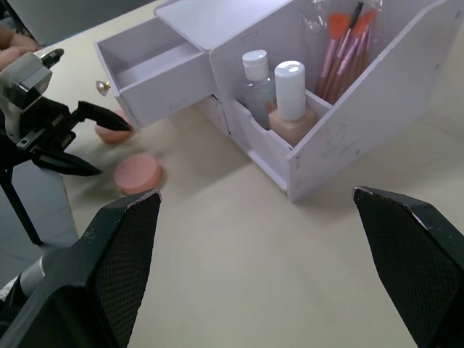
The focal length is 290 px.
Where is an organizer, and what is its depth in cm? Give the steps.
Location: (168, 76)
Endpoints: (117, 100), (428, 100)
Size in the image = 428 − 117 = 311 px
True size ≈ 32.3 cm
Depth = focal length × true size ÷ size in the image = 290 × 32.3 ÷ 311 = 30.1 cm
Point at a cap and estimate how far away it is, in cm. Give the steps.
Location: (291, 90)
Endpoints: (289, 61), (291, 120)
Size in the image = √((291 − 289)² + (120 − 61)²) = 59 px
True size ≈ 4.8 cm
Depth = focal length × true size ÷ size in the image = 290 × 4.8 ÷ 59 = 23.6 cm
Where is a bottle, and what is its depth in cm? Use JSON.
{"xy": [259, 87], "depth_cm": 26.7}
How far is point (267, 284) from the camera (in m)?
0.24
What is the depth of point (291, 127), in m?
0.25
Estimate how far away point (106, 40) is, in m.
0.35
